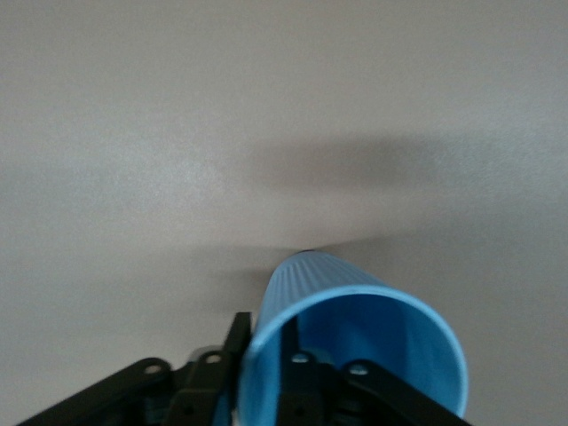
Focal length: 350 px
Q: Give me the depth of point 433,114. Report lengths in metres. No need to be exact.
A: about 0.20 m
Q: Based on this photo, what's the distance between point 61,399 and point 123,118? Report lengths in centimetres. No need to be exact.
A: about 19 cm
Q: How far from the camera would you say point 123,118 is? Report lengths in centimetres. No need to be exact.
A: about 20 cm
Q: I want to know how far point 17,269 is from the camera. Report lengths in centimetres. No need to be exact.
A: about 21 cm
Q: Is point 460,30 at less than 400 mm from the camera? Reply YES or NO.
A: YES
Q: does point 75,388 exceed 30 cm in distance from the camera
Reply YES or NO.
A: NO
